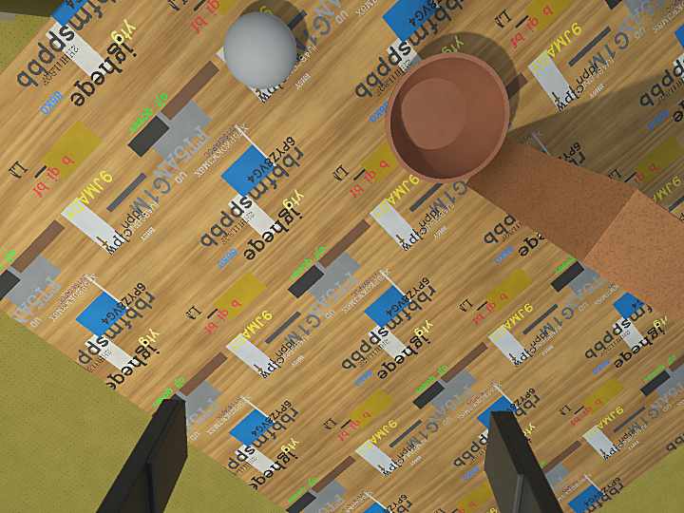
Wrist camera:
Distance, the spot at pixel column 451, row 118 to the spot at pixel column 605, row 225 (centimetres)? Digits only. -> 20
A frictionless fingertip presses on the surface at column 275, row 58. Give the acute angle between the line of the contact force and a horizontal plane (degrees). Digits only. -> 65
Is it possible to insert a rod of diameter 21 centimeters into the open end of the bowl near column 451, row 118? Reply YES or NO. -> NO.
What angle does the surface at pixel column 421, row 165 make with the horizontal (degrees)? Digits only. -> 68
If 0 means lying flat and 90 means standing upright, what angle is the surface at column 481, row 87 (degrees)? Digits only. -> 64
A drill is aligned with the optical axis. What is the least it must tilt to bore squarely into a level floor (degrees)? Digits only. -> 22
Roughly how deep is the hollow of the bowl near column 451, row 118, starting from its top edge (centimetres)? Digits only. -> 4
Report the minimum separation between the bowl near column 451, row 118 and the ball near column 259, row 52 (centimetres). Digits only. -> 8
